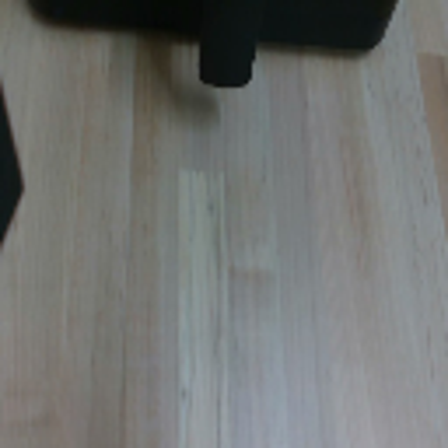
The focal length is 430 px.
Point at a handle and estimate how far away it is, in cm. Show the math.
Location: (229, 57)
Edge pixels: (200, 40), (253, 45)
Apparent span = sqrt((253 - 200)^2 + (45 - 40)^2) = 53 px
True span: about 3.2 cm
Depth = focal length * true span / apparent span = 430 * 3.2 / 53 = 26.0 cm
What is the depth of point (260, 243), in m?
0.294
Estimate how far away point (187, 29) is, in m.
0.328
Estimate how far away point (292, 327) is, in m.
0.278
